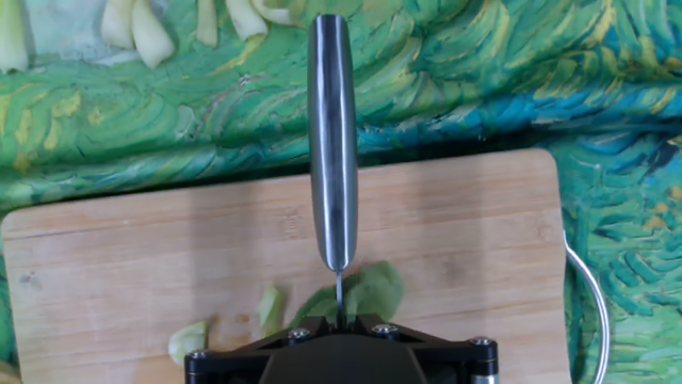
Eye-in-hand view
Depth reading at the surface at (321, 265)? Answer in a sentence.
The depth is 29.3 cm.
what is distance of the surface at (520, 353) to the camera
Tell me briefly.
Depth: 30.0 cm.
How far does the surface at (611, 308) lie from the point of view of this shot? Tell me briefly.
31.3 cm.
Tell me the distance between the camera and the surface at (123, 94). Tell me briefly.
Depth: 30.4 cm.
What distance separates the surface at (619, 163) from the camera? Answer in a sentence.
That's 31.3 cm.
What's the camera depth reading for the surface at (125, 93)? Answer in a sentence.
The depth is 30.4 cm.
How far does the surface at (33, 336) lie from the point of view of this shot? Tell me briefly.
About 28.9 cm from the camera.
